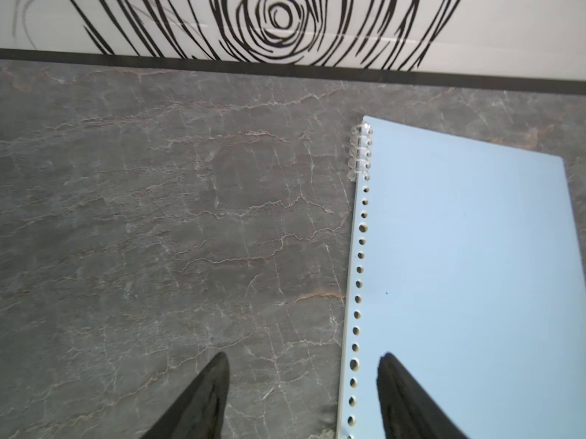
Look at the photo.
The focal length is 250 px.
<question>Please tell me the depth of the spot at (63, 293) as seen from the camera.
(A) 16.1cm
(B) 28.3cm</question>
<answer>(A)</answer>
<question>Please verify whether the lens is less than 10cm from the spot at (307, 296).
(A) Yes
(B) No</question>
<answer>(B)</answer>
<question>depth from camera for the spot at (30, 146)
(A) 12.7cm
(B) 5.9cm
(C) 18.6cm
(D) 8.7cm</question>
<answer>(C)</answer>
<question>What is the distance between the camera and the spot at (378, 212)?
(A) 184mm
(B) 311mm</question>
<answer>(A)</answer>
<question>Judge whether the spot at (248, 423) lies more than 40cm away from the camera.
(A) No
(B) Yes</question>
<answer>(A)</answer>
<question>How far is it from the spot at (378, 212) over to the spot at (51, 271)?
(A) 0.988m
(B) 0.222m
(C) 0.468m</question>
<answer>(B)</answer>
